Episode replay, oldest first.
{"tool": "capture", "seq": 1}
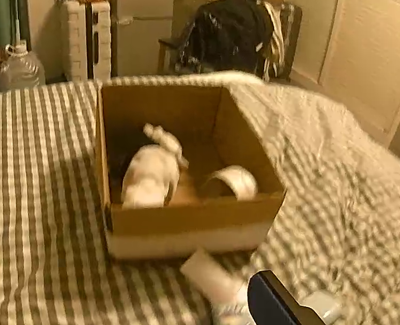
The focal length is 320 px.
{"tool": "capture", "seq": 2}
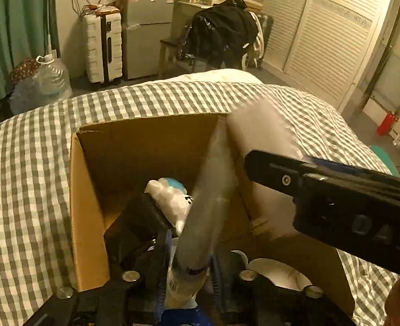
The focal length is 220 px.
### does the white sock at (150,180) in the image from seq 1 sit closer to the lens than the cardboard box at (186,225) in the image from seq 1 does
Nope

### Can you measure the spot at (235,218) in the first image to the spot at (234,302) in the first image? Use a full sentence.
Going straight from the spot at (235,218) in the first image to the spot at (234,302) in the first image covers 3.3 inches.

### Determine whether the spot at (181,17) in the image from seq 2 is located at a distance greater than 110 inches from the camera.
Nope

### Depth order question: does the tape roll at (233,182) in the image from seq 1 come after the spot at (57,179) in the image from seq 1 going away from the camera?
Nope

